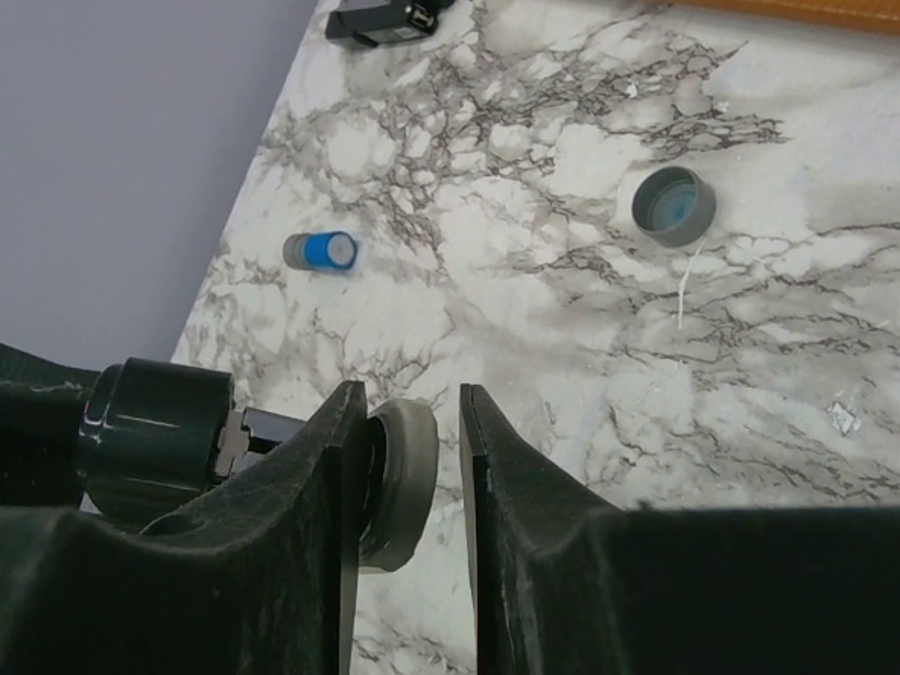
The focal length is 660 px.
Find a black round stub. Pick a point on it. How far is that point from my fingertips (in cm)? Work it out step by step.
Where the fingertips would meet: pixel (419, 398), depth ≈ 14.9 cm
Black round stub: pixel (674, 202), depth ≈ 29.4 cm
Forward = object depth - fingertip depth = 29.4 - 14.9 = 14.5 cm
Right of the fingertips ≈ 10.8 cm
Down from the fingertips ≈ -6.9 cm
Distance = √(forward² + right² + down²) = √(14.5² + 10.8² + (-6.9)²) = 19.4 cm
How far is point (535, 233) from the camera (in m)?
0.358
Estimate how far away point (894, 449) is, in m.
0.211
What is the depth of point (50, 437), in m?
0.186
